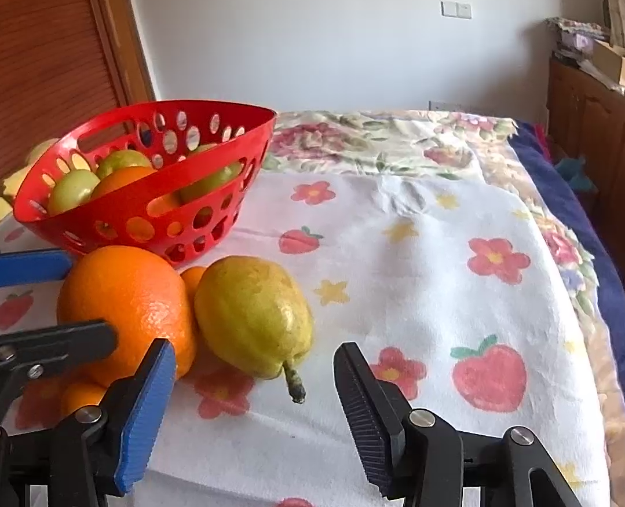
Query: Pixel (324, 92) vs pixel (335, 307): is the first one nearer the camera?
Result: no
Query: What's the distance to pixel (33, 107) from the camera position? A rough figure will do. Tell me briefly.
Result: About 757 millimetres from the camera.
Query: Between pixel (81, 117) and pixel (496, 115), which is further from where the shot was taken? Tell me briefly.
Result: Pixel (496, 115), I'd say.
Query: Pixel (490, 307) further away than pixel (519, 169)?
Result: no
